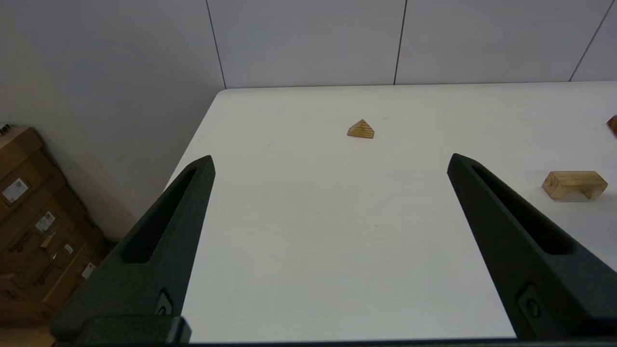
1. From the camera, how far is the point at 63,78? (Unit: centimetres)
75.1
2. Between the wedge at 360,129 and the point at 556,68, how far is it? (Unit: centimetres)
51.1
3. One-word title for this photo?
Workspace
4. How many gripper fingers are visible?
Two gripper fingers are visible.
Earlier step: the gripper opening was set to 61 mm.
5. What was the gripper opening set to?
The gripper opening was set to 61 mm.
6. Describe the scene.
Two dark gripper fingers reach over a white tabletop with a few small wooden pieces on it. Grey panels stand behind and to the left of the table. Stacked cardboard boxes with white labels sit at the far left.
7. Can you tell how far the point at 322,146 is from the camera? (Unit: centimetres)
54.8
